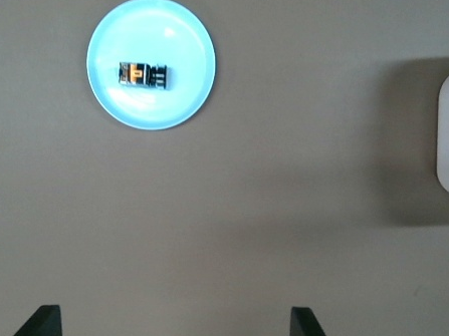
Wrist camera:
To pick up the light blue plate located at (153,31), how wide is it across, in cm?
About 18.7cm
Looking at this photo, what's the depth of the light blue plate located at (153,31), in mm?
About 570mm
